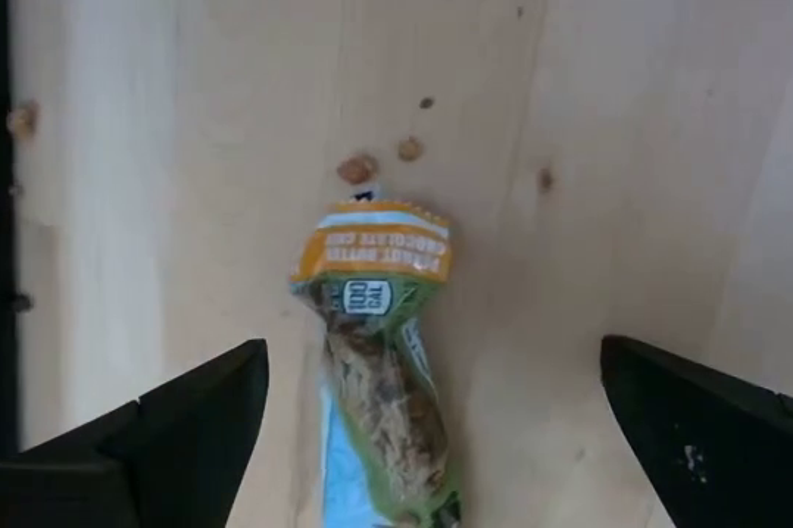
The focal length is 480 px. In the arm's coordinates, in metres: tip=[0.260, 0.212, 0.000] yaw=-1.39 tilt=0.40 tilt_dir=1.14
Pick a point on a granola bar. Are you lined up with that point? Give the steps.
Granola bar: pixel (378, 365)
Going straight down, the gripper lands at: (434, 350)
Error right in the image ≈ -0.011 m
Error up in the image ≈ -0.002 m
Image right, in the arm's axes = (cos(yaw), sin(yaw)) = (cos(-1.39), sin(-1.39)) = (0.180, -0.984)
Image up, in the arm's axes = (-sin(yaw), cos(yaw)) = (0.984, 0.180)
Move = error right × image right + error up × image up = -0.011 × (0.180, -0.984) + (-0.002) × (0.984, 0.180) = (-0.004, 0.010) m
Target = tip + move = (0.260, 0.212) + (-0.004, 0.010) = (0.256, 0.222) m
Distance to move = √((-0.004)² + 0.010²) = 0.011 m
Lined up (within 0.02 m)? 0.011 < 0.02, so yes
